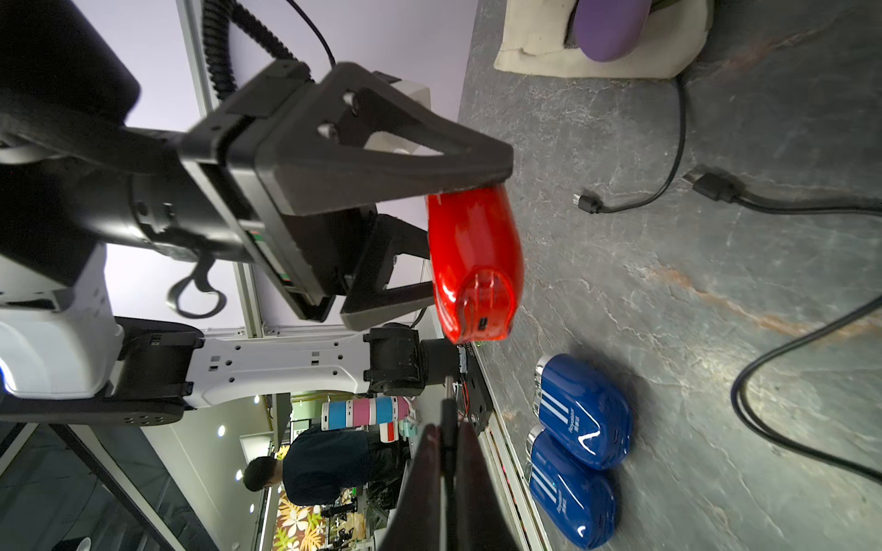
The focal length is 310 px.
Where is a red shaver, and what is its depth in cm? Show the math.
Location: (473, 232)
Opposite edges: (433, 269), (523, 259)
Apparent span = √((523 − 433)² + (269 − 259)²) = 91 px
Actual span ≈ 2.9 cm
Distance = focal length × actual span / apparent span = 310 × 2.9 / 91 = 9.9 cm
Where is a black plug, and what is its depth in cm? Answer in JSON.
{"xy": [709, 184], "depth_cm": 14.8}
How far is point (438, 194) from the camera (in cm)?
10.3
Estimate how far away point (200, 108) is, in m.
0.471
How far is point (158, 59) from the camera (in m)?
0.442
